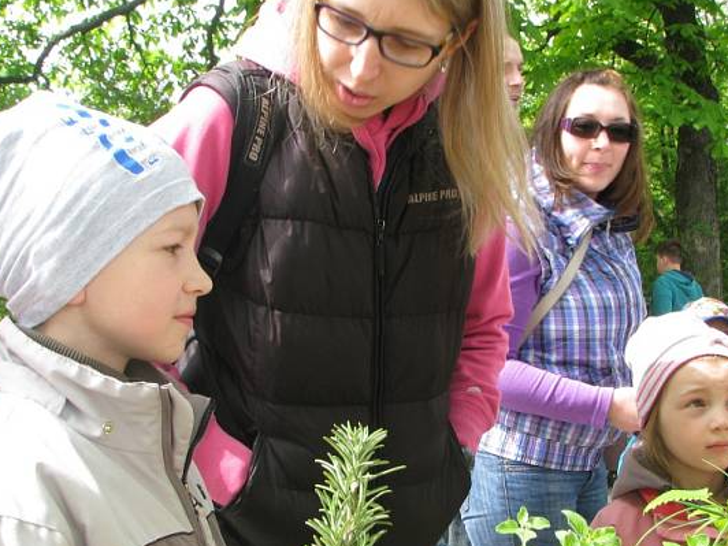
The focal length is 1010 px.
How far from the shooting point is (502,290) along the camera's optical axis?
228cm

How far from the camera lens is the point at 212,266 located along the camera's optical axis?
178 centimetres

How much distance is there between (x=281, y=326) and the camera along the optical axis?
176cm

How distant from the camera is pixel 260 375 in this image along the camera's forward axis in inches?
69.7

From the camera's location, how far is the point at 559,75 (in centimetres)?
948

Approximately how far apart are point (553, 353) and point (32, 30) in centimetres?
1125

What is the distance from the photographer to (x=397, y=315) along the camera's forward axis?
6.06 feet

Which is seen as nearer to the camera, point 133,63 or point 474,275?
point 474,275

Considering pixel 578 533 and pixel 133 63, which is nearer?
pixel 578 533

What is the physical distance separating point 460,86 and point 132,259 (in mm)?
829

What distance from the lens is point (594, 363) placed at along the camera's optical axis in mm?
2672

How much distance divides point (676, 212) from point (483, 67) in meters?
9.70

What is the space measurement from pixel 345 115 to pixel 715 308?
1.64 meters

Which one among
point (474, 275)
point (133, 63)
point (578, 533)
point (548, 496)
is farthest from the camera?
point (133, 63)

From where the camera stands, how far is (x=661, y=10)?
32.0ft

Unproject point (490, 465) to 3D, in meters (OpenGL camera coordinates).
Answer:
(0.34, -0.52, -2.71)

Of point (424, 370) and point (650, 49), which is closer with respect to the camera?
point (424, 370)

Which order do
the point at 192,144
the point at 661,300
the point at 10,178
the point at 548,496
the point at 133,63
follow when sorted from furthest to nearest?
1. the point at 133,63
2. the point at 661,300
3. the point at 548,496
4. the point at 192,144
5. the point at 10,178

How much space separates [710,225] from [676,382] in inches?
343

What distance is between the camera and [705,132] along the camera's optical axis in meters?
10.8

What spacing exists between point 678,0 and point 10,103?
320 inches

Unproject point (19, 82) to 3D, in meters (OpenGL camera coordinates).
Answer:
(-4.12, 2.28, -12.54)

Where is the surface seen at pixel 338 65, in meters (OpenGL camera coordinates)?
(-0.04, 0.36, -1.78)
